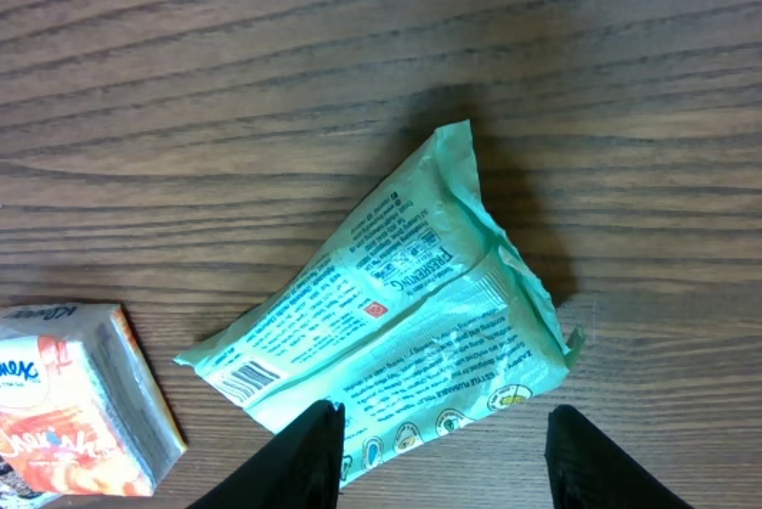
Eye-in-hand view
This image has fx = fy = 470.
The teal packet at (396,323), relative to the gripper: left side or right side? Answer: left
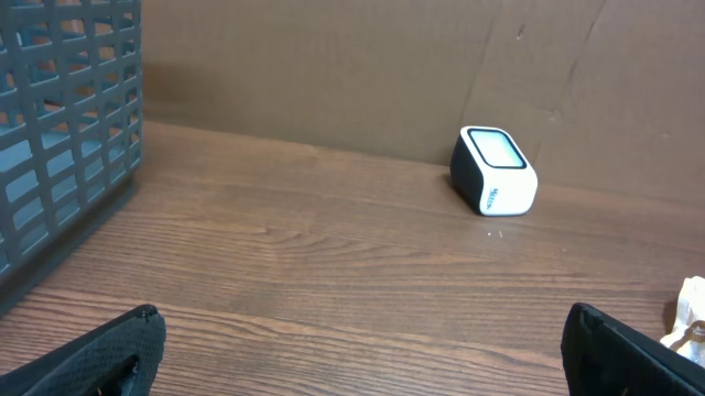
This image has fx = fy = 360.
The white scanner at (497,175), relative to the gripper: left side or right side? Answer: right
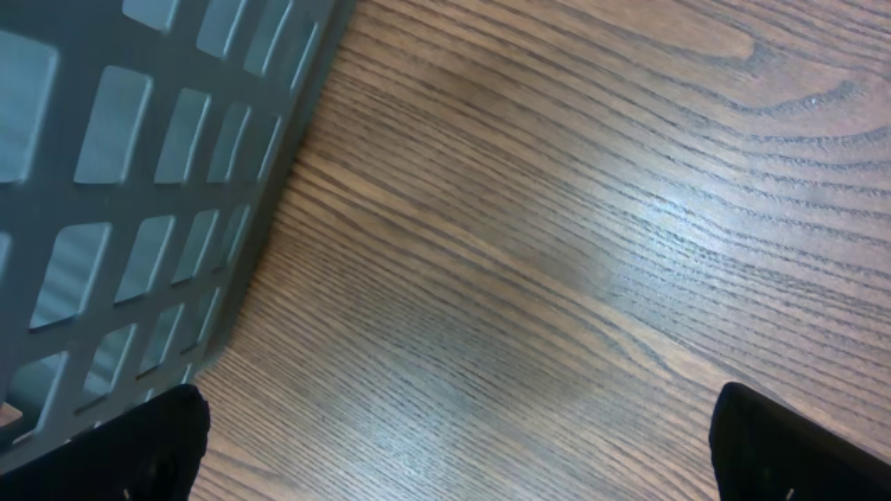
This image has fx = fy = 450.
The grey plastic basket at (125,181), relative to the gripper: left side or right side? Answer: left
